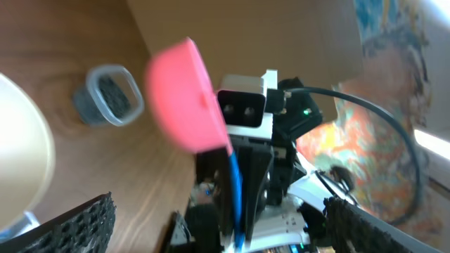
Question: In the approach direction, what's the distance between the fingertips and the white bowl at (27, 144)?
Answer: 141 millimeters

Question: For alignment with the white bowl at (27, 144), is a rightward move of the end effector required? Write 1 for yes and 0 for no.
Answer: 0

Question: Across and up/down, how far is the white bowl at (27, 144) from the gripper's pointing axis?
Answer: 215 millimeters left, 53 millimeters down

